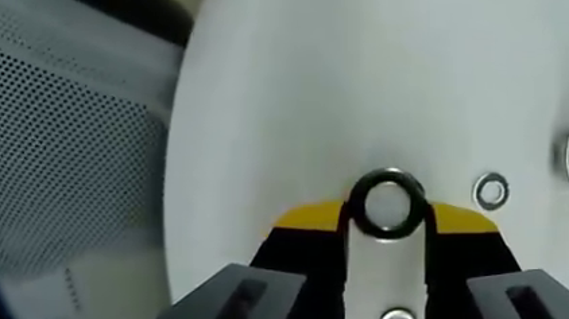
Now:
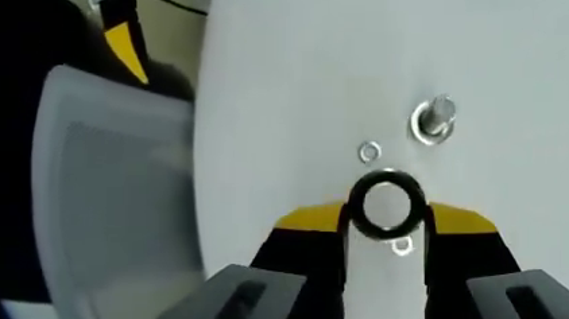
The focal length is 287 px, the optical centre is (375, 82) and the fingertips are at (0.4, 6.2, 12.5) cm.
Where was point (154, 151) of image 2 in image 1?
[112, 111]
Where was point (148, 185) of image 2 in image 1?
[101, 160]
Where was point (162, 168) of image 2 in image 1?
[125, 139]
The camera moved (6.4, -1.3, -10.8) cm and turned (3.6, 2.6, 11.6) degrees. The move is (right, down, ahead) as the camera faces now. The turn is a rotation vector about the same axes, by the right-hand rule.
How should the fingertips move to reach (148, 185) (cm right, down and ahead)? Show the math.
Match in image 1: (101, 160)
Lens distortion: too large to triangulate
Estimated depth ≈ 21.0 cm
Right of the camera ≈ -23.0 cm
Down from the camera ≈ 10.5 cm
Offset = (right, down, depth) - fingertips = (-23.0, 10.5, 21.0) - (0.4, 6.2, 12.5) = (-23.4, 4.3, 8.5) cm
Between the fingers? no
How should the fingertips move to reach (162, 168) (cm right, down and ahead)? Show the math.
Match in image 1: (125, 139)
Lens distortion: too large to triangulate
Estimated depth ≈ 22.4 cm
Right of the camera ≈ -21.8 cm
Down from the camera ≈ 8.9 cm
Offset = (right, down, depth) - fingertips = (-21.8, 8.9, 22.4) - (0.4, 6.2, 12.5) = (-22.2, 2.7, 9.9) cm
Between the fingers? no
